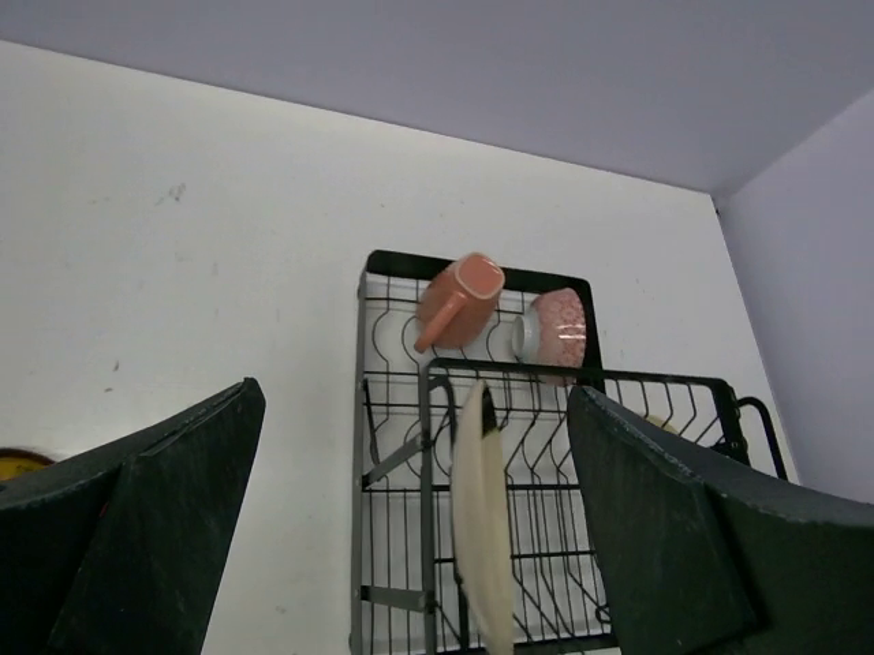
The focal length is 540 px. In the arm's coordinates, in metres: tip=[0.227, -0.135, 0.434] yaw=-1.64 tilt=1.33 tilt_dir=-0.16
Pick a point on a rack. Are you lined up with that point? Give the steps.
Rack: pixel (407, 594)
Where the gripper would land if lowered straight down: (271, 523)
Error right in the image ≈ 0.074 m
Error up in the image ≈ -0.056 m
Image right, in the arm's axes = (cos(yaw), sin(yaw)) = (cos(-1.64), sin(-1.64)) = (-0.069, -0.998)
Image up, in the arm's axes = (-sin(yaw), cos(yaw)) = (0.998, -0.069)
Move = error right * image right + error up * image up = 0.074 * (-0.069, -0.998) + (-0.056) * (0.998, -0.069) = (-0.061, -0.070) m
Target = tip + move = (0.227, -0.135) + (-0.061, -0.070) = (0.166, -0.205) m
Distance to move = sqrt((-0.061)^2 + (-0.070)^2) = 0.093 m
Lined up (within 0.02 m)? 0.093 >= 0.02, so no
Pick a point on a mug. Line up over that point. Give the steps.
Mug: pixel (459, 300)
Where the gripper would land if lowered straight down: (271, 523)
Error right in the image ≈ 0.145 m
Error up in the image ≈ 0.211 m
Image right, in the arm's axes = (cos(yaw), sin(yaw)) = (cos(-1.64), sin(-1.64)) = (-0.069, -0.998)
Image up, in the arm's axes = (-sin(yaw), cos(yaw)) = (0.998, -0.069)
Move = error right * image right + error up * image up = 0.145 * (-0.069, -0.998) + 0.211 * (0.998, -0.069) = (0.201, -0.159) m
Target = tip + move = (0.227, -0.135) + (0.201, -0.159) = (0.428, -0.294) m
Distance to move = sqrt(0.201^2 + (-0.159)^2) = 0.256 m
Lined up to begin with (within 0.02 m)? 0.256 >= 0.02, so no
